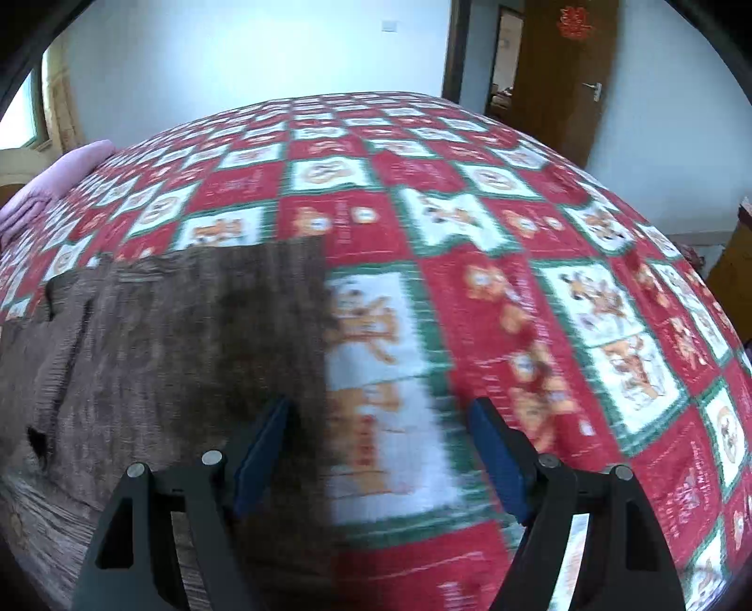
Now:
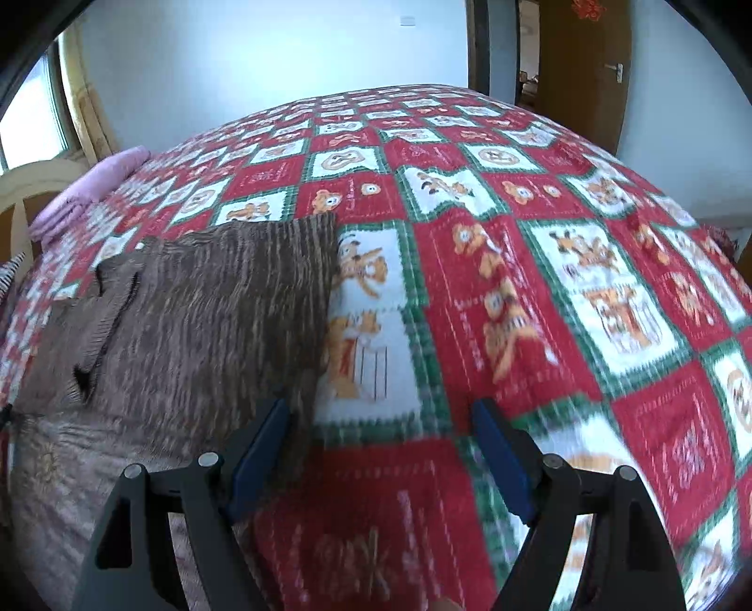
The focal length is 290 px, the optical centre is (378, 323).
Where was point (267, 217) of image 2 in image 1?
[240, 240]
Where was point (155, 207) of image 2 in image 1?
[113, 212]
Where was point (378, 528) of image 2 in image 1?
out of view
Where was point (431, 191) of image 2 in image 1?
[436, 219]
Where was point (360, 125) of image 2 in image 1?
[341, 131]
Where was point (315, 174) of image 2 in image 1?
[296, 187]
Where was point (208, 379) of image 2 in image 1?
hidden
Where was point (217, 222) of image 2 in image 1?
[181, 241]
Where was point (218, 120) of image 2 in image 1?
[187, 117]
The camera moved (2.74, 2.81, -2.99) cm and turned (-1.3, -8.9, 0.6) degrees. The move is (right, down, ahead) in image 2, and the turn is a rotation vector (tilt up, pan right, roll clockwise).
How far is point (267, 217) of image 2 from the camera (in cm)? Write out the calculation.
Match in image 1: (240, 240)
Lens distortion: too large to triangulate
Depth ≈ 23.2 cm
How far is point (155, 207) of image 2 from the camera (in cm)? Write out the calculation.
Match in image 1: (113, 212)
Lens distortion: too large to triangulate
Depth ≈ 35.1 cm
